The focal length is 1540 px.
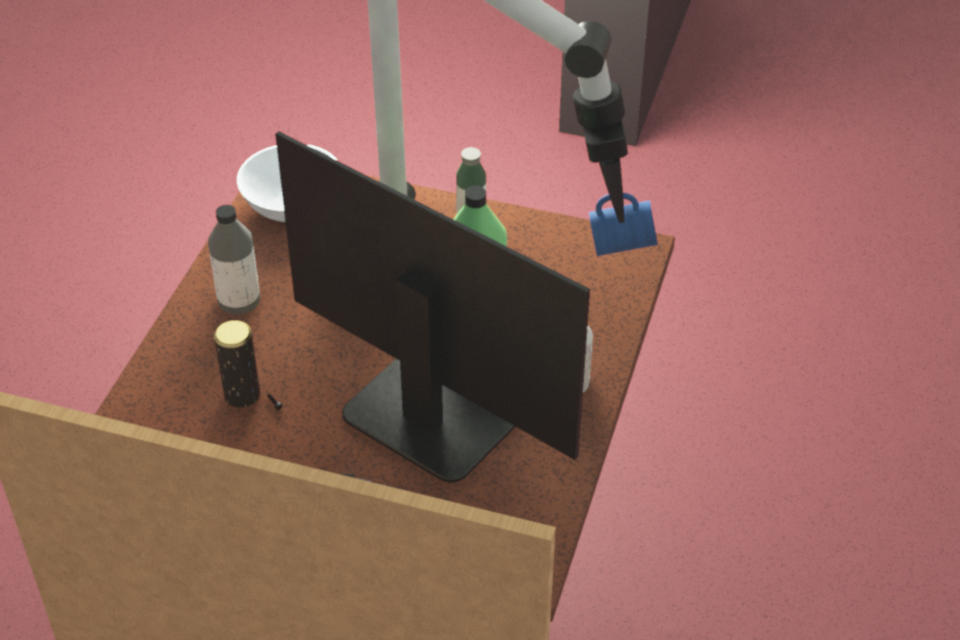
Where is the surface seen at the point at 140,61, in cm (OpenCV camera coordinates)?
(-87.4, -66.6, 397.0)

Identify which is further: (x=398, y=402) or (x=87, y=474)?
(x=398, y=402)

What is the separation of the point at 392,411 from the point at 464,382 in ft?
0.521

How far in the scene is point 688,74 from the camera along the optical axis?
3.933m

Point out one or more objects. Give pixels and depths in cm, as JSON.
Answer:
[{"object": "bottle", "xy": [233, 263], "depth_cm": 231.4}, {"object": "can", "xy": [237, 364], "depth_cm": 218.1}]

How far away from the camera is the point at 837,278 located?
3.394 metres

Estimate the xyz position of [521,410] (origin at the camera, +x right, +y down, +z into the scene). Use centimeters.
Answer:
(5.6, 12.2, 207.5)

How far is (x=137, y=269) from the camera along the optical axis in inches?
134.32

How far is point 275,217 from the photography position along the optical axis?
8.179ft

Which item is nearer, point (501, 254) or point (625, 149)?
point (501, 254)

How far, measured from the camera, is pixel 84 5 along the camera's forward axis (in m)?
4.153

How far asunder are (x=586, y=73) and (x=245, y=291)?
63.3 cm

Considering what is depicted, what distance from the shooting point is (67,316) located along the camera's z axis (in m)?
3.306

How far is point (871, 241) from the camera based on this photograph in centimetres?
348.0

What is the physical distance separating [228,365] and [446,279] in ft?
1.234

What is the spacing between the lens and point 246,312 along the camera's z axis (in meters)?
2.391

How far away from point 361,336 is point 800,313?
139.2 centimetres

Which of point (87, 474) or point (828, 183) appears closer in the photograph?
point (87, 474)
